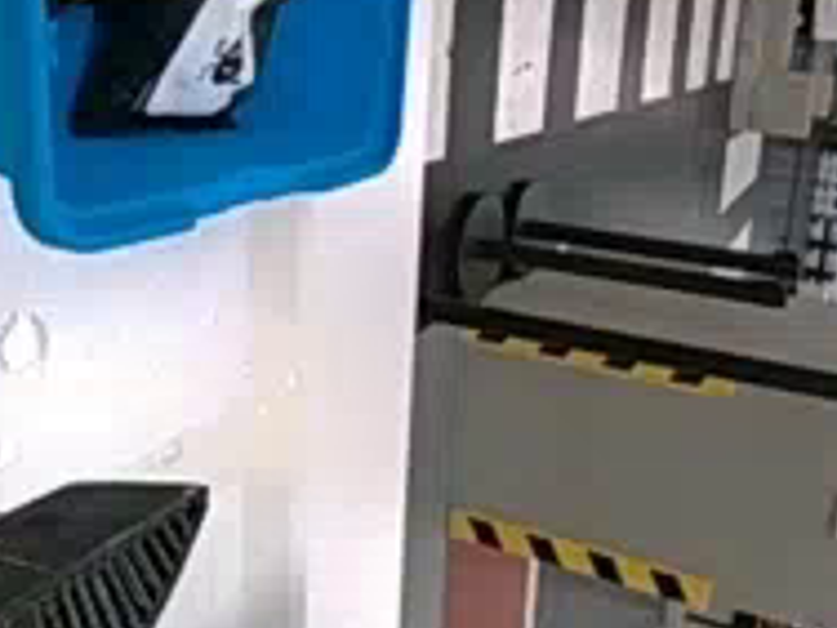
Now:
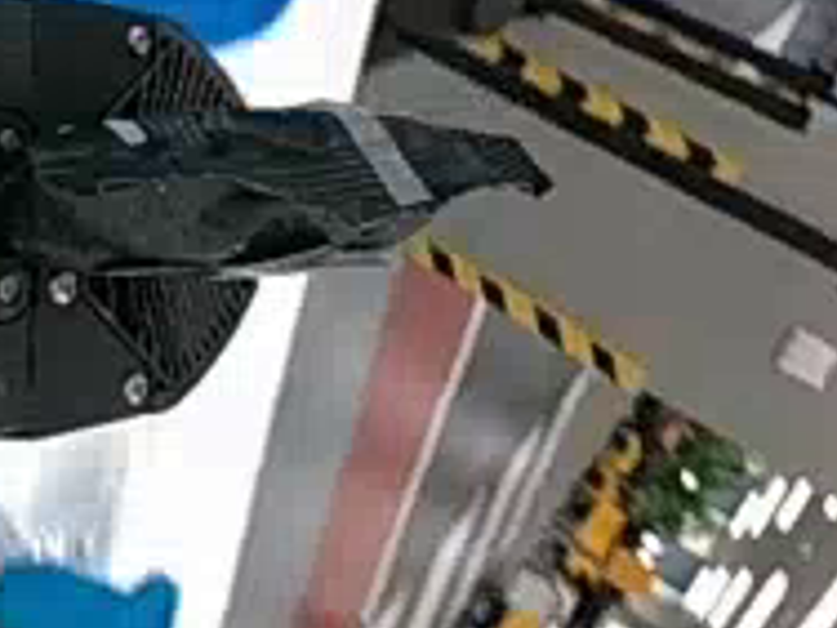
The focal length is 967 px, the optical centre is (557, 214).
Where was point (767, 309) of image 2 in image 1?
[808, 476]
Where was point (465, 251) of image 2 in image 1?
[503, 516]
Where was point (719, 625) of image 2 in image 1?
out of view
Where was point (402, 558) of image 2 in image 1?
out of view
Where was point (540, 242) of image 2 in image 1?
[576, 484]
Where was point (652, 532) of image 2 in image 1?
out of view
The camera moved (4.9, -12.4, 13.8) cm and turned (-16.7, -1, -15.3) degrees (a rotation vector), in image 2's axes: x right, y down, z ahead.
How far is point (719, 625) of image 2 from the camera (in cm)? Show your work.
In image 1: out of view, so can't triangulate
Estimated depth ~ 943.0 cm
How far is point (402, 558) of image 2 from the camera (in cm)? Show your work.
In image 1: out of view, so can't triangulate
Estimated depth ~ 490.7 cm
